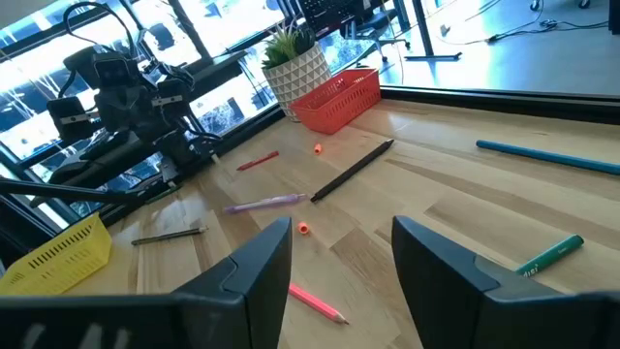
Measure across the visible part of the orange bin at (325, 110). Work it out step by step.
Physical size ≈ 15.7 cm
Opposite edges: (304, 123), (378, 76)
Apparent size = √((378 - 304)² + (123 - 76)²) = 88 px
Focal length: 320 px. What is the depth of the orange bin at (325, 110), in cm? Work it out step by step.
Depth = focal length × physical size / apparent size = 320 × 15.7 / 88 = 57.1 cm
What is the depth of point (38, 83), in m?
2.885
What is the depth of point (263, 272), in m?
0.068
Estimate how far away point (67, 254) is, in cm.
47.1
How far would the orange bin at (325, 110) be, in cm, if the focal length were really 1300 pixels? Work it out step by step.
Depth = focal length × physical size / apparent size = 1300 × 15.7 / 88 = 231.9 cm
